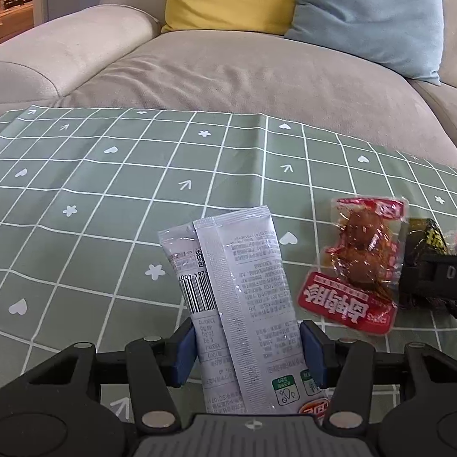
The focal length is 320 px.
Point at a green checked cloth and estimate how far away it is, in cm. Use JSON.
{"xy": [36, 252], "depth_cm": 21.3}
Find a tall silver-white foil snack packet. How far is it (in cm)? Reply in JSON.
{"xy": [241, 249], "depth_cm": 15.0}
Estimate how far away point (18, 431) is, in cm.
4.5
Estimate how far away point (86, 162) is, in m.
0.293
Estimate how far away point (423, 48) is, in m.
0.653
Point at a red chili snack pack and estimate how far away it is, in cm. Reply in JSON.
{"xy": [355, 292], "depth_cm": 21.4}
